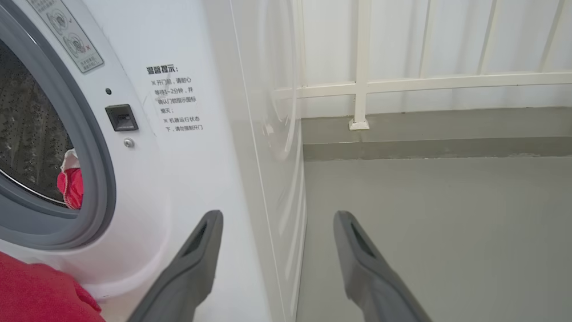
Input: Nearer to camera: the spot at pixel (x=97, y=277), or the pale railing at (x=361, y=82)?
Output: The spot at pixel (x=97, y=277) is nearer the lens.
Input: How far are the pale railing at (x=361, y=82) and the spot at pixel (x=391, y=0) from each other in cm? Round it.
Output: 29 cm or so.
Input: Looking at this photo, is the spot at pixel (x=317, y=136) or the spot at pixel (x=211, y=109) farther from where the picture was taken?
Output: The farther one is the spot at pixel (x=317, y=136).
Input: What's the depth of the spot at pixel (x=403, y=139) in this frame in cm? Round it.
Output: Around 107 cm.
